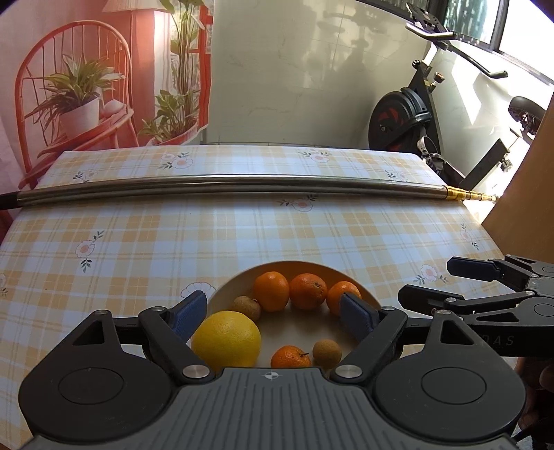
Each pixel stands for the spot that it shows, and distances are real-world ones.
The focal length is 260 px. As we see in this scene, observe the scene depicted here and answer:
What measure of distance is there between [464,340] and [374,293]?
24.5cm

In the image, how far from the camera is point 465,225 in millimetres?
423

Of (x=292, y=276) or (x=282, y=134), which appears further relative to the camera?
(x=282, y=134)

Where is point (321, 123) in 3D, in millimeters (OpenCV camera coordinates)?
(305, -684, 1482)

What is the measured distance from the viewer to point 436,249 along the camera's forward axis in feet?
1.19

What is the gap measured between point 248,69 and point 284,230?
47.23 inches

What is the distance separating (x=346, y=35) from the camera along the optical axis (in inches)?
42.42

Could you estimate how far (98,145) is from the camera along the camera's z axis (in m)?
0.62

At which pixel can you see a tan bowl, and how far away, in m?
(293,268), 0.280 m

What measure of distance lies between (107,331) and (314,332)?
0.22 meters

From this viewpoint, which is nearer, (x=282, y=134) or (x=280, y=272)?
(x=280, y=272)

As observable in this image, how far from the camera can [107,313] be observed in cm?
8.6

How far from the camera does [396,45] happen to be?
1.12m

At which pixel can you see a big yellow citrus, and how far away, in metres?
[226, 337], 0.185 metres

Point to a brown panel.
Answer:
(527, 193)

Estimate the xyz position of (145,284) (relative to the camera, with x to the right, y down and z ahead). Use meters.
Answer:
(-0.143, 0.057, 0.266)

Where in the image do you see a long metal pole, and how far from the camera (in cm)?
[224, 185], 37.6 cm

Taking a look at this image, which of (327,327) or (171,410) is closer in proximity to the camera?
(171,410)

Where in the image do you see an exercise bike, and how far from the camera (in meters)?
[412, 115], 1.024 meters

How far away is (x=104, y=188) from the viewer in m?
0.34

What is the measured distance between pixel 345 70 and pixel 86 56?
1.32 meters

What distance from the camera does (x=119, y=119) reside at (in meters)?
0.67
